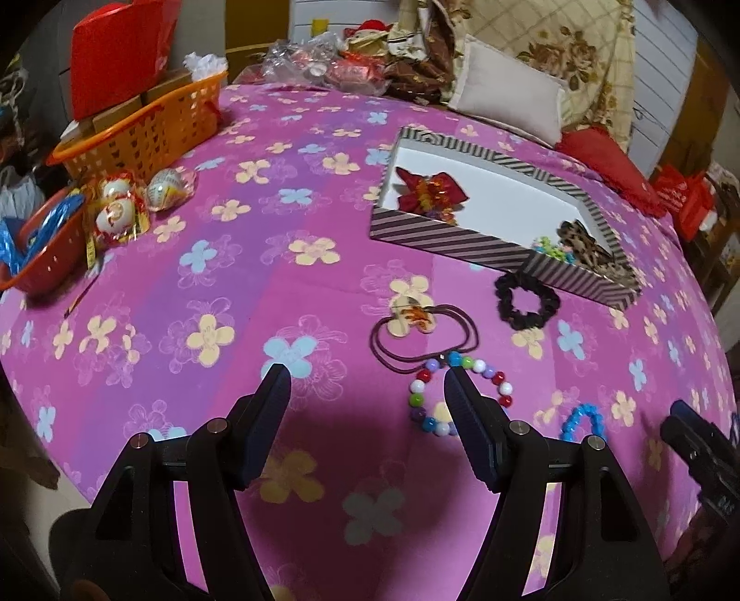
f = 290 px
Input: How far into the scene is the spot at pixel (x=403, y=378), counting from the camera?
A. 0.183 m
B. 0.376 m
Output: A. 0.183 m
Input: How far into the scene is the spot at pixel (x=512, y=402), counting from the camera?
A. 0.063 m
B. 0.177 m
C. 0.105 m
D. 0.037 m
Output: B. 0.177 m
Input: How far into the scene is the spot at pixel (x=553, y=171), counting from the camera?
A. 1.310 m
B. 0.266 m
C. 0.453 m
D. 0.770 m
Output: C. 0.453 m
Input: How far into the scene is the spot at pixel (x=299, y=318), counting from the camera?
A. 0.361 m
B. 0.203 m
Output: B. 0.203 m
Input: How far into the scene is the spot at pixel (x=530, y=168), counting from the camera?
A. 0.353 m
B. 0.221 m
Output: A. 0.353 m
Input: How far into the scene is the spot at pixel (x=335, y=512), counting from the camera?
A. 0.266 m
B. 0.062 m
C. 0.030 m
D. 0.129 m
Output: D. 0.129 m
